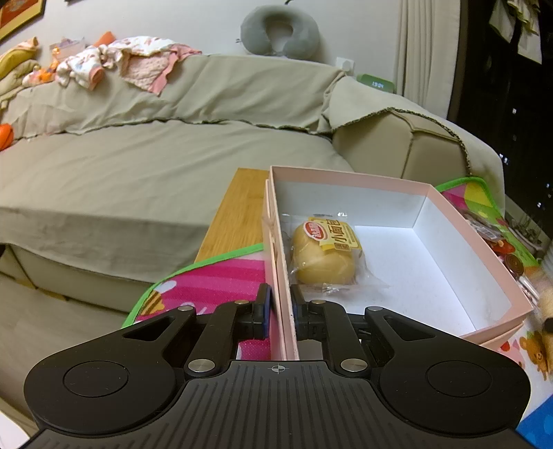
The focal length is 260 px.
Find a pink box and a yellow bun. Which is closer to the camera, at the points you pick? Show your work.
Pink box: at (444, 279), depth ≈ 22.1 cm
Yellow bun: at (317, 265), depth ≈ 19.3 cm
Comparison: 19.3 < 22.1
Closer: yellow bun
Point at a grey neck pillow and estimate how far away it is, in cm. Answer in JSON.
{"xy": [302, 44], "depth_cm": 83.5}
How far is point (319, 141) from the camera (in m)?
0.829
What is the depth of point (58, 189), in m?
0.454
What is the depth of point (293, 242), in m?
0.218
